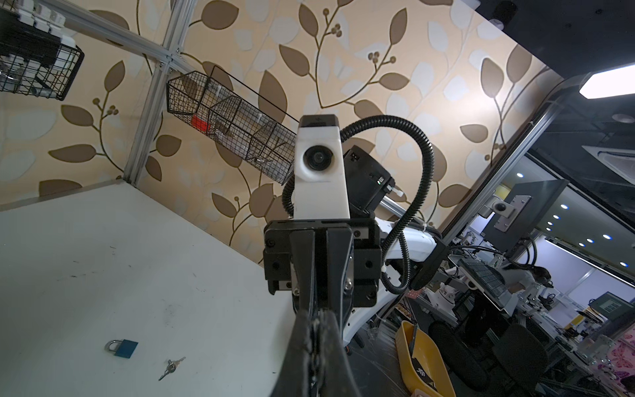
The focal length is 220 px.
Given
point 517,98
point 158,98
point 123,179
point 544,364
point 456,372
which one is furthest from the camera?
point 544,364

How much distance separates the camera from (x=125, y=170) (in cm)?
76.5

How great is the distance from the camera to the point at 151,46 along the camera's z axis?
0.599 m

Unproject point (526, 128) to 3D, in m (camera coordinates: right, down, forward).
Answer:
(0.593, -0.185, 0.625)

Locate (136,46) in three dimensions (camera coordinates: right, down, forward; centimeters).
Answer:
(-46.3, -36.4, 56.7)

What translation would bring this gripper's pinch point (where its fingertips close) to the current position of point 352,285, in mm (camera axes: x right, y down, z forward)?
(28, 12, 78)

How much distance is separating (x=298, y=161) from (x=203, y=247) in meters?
0.655

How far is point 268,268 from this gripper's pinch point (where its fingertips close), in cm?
10.5

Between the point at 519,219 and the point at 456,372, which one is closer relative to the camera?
the point at 519,219

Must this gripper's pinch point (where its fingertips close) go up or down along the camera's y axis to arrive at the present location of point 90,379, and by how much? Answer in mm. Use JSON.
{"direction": "down", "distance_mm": 217}

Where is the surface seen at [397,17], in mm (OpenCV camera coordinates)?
(221, -467, 608)

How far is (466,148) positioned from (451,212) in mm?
195

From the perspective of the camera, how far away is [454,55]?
61.5 cm

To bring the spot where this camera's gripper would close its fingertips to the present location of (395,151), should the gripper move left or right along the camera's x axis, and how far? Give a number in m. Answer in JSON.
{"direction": "right", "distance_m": 0.248}

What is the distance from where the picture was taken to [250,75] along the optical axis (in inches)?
26.91

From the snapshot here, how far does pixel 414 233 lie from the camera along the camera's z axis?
0.430m

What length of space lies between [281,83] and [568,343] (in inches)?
136.79

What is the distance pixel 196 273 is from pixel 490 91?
0.950m

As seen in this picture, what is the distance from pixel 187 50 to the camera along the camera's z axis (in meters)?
0.683

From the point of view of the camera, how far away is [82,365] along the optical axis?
35.6cm

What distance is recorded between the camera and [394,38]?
2.037 feet

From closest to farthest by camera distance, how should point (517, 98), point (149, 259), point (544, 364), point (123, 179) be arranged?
point (149, 259), point (517, 98), point (123, 179), point (544, 364)

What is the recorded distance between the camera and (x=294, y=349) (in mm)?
71

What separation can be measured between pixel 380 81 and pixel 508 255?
1.805 ft

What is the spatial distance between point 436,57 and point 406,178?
328mm

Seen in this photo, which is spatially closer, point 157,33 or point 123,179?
point 157,33

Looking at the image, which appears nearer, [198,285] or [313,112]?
[198,285]
